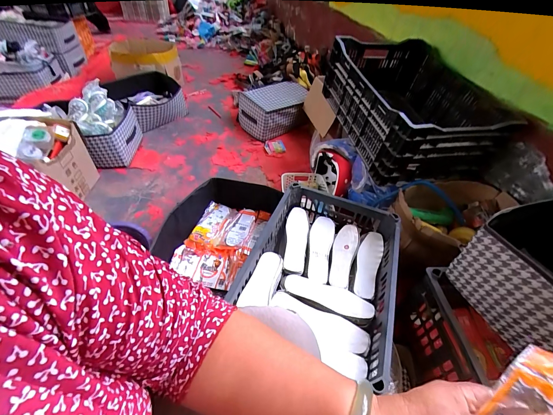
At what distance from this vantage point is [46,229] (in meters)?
0.16

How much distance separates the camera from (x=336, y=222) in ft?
2.82

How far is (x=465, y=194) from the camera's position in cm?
93.3

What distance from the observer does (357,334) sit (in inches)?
23.98

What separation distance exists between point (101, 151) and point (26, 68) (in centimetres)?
117.1

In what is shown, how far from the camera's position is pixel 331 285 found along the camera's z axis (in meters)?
0.70

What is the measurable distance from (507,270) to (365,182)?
526mm

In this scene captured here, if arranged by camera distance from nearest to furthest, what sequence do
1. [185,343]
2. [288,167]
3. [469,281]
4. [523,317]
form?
[185,343] < [523,317] < [469,281] < [288,167]

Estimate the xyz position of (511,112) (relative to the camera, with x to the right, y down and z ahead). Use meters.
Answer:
(0.732, -0.295, 0.828)

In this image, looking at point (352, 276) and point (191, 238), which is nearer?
point (352, 276)

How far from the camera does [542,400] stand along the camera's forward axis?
0.22 meters

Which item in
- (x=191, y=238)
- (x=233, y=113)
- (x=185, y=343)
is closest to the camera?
(x=185, y=343)

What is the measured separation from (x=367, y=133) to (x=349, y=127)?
105mm

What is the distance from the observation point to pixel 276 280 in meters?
0.68

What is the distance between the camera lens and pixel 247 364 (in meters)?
0.25

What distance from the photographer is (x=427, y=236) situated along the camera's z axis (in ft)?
2.52

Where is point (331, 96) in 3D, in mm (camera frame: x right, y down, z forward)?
(236, -481, 1151)

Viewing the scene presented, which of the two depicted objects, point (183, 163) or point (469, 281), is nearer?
point (469, 281)

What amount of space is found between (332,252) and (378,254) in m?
0.13

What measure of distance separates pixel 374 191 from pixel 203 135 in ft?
3.56

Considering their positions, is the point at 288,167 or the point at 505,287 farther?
the point at 288,167

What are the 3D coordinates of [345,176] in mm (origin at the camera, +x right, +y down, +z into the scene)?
(301, -137, 1163)

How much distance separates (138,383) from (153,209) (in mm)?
1038
